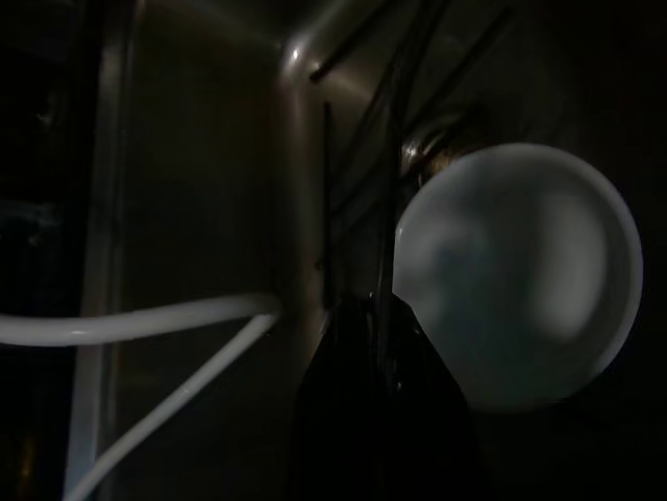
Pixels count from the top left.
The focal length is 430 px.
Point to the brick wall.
Not found
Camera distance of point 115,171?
Approximately 35.3 cm
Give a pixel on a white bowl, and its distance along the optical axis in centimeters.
521,277, 21.9 cm
